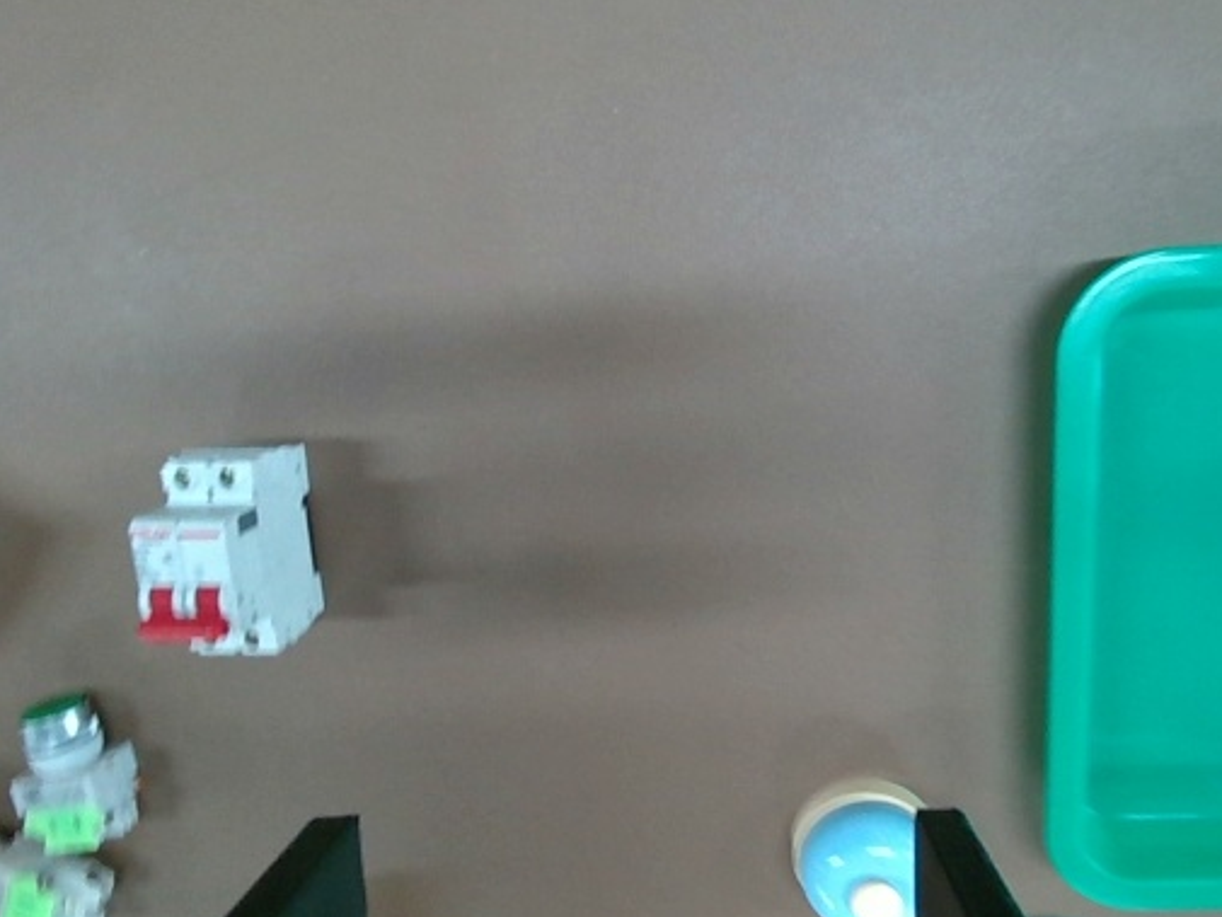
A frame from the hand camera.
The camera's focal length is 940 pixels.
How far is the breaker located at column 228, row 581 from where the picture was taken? The camera sees the breaker located at column 228, row 581 at a depth of 13 inches.
